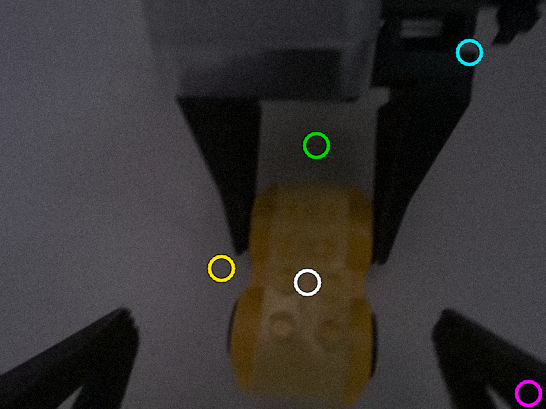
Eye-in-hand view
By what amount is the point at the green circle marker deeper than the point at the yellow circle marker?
about 26 millimetres
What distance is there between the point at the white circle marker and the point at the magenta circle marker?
about 79 millimetres
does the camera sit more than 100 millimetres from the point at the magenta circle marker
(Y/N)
N
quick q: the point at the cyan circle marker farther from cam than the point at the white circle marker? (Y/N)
N
